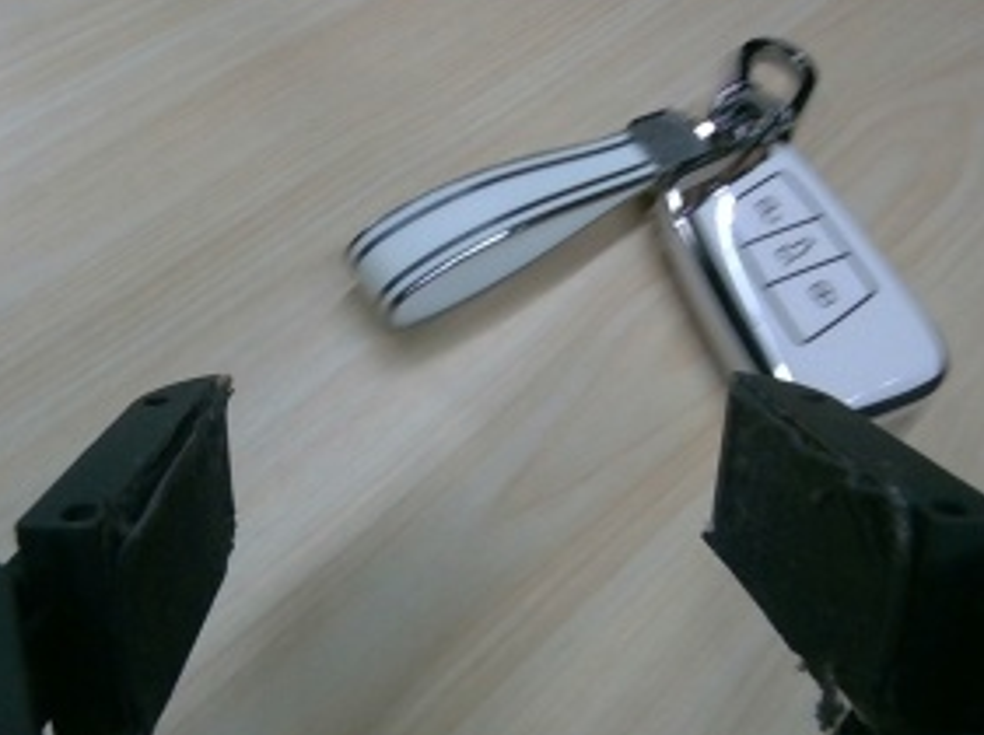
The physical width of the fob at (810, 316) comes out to 5.6 cm.
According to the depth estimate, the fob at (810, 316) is 15.1 cm from the camera.
